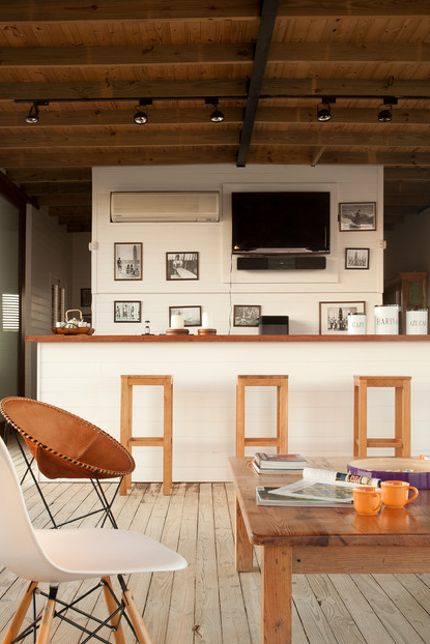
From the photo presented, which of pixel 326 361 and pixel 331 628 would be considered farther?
pixel 326 361

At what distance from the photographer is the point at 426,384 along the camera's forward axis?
15.0ft

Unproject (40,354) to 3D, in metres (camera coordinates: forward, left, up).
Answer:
(4.61, 1.27, -0.24)

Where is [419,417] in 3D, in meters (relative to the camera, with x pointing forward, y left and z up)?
(4.55, -1.47, -0.69)

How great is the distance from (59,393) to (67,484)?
0.65 meters

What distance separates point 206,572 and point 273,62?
3.84m

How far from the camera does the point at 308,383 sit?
4588 mm

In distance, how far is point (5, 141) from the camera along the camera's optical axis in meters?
6.52

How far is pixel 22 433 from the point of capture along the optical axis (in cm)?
176

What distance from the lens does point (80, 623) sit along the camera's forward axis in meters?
2.07

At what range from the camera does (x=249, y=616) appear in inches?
84.1

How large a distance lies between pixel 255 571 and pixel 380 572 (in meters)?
1.20

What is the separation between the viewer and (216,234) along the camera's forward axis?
283 inches

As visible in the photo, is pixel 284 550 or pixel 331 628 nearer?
pixel 284 550

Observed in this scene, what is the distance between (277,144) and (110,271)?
228 cm

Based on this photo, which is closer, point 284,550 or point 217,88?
point 284,550

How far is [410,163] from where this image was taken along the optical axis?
717 cm

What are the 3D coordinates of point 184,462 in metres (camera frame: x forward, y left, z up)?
(4.57, 0.22, -1.02)

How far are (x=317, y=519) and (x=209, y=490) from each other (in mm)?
2738

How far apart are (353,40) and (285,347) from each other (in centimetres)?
239

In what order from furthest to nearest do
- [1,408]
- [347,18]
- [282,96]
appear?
[282,96] > [347,18] > [1,408]

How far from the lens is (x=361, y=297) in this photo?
710 cm

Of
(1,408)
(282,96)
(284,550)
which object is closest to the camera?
(284,550)
